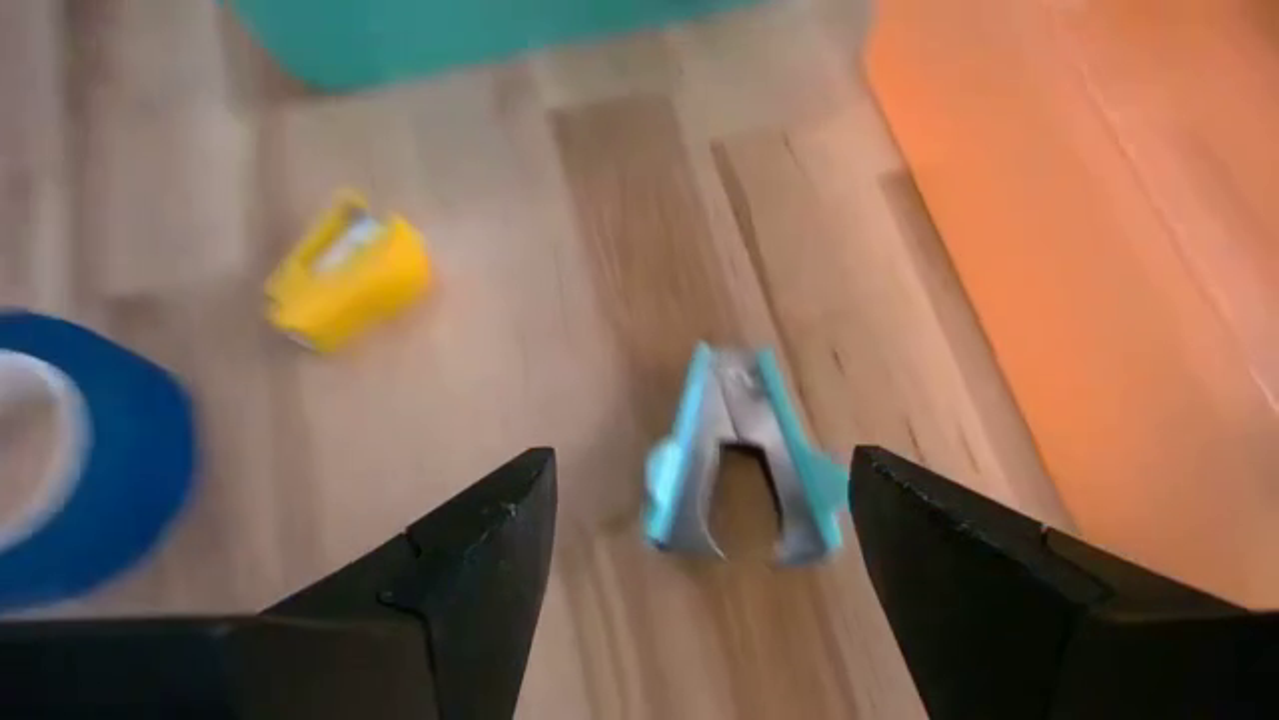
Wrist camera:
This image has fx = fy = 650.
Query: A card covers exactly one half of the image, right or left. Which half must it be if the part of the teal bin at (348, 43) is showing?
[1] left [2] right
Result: 2
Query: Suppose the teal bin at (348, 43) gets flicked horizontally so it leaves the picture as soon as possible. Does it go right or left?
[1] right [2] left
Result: 2
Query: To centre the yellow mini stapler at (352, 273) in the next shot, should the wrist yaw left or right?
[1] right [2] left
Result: 2
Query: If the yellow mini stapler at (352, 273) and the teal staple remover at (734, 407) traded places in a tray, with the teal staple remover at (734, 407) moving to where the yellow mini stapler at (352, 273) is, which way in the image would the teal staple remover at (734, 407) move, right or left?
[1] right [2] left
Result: 2
